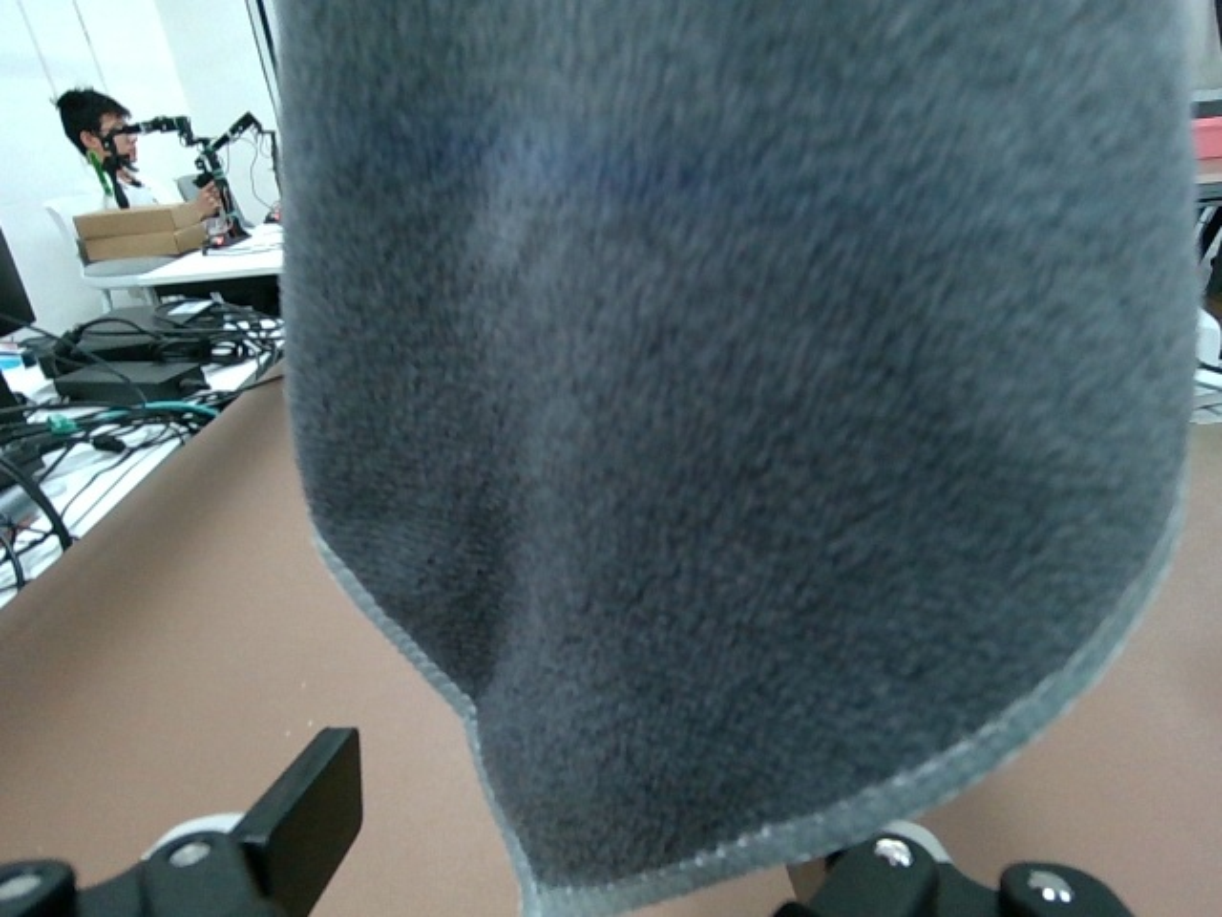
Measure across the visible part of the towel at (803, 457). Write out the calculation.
Real size ≈ 13.5 cm
Endpoints: (298, 457), (1182, 457)
Apparent size = 1182 - 298 = 884 px
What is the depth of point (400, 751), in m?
0.422
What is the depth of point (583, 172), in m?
0.094
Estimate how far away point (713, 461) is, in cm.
9.9
